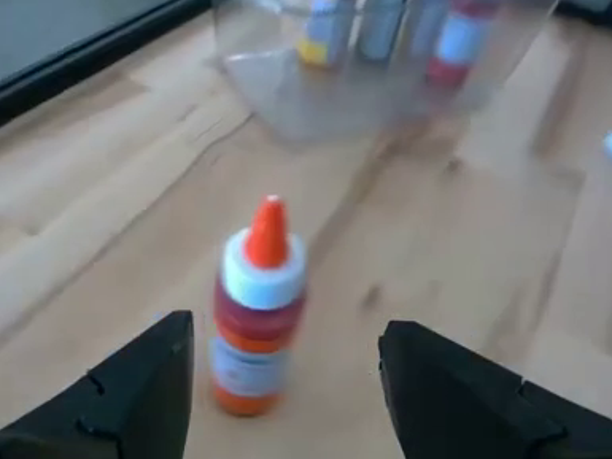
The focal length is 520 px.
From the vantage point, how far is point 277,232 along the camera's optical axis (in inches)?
6.42

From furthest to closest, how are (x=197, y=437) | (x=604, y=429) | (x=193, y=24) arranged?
(x=193, y=24) > (x=197, y=437) > (x=604, y=429)

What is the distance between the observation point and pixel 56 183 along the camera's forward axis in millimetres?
313

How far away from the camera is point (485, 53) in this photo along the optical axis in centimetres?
40.5

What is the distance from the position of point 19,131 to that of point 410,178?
275mm

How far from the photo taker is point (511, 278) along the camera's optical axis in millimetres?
318

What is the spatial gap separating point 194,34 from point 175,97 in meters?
0.11

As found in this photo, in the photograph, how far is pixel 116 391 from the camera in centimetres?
6.6

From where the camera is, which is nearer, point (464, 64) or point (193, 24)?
point (464, 64)

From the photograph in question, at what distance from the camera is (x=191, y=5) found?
48.7 cm

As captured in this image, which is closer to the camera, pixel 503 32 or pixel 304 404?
pixel 304 404

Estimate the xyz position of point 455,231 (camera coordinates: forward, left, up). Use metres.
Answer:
(0.339, -0.093, -0.001)

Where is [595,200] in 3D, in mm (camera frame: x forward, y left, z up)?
(382, -199, 19)

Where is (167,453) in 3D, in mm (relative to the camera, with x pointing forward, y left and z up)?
(77, 22, -35)

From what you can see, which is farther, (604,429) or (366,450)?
(366,450)

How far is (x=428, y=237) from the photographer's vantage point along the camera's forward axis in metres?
0.33

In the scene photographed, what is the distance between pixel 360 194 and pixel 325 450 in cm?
17.4

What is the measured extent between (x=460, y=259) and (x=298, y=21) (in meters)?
0.17

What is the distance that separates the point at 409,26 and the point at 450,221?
0.13 m

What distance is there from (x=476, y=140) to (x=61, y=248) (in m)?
0.31

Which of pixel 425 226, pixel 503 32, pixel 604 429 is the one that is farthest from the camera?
pixel 503 32

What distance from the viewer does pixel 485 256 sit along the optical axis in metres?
0.33

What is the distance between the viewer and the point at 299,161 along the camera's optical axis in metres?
0.36
